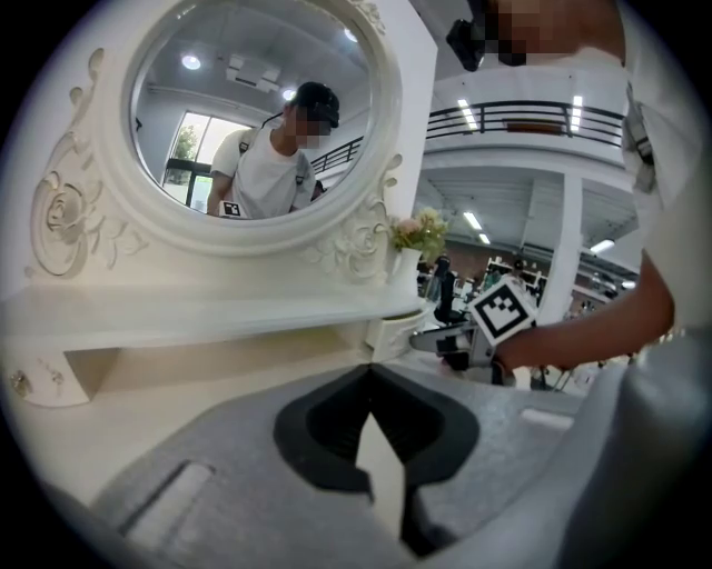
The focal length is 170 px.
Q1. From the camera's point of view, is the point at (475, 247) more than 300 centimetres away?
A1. yes

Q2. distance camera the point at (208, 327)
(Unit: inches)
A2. Roughly 5.1 inches.

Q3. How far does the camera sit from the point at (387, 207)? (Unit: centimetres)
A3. Close to 39.7 centimetres.

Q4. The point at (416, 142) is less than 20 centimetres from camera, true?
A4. no

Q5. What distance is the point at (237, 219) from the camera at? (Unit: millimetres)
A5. I'd say 201 millimetres.

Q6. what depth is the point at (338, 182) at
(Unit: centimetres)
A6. Depth: 28.5 centimetres.

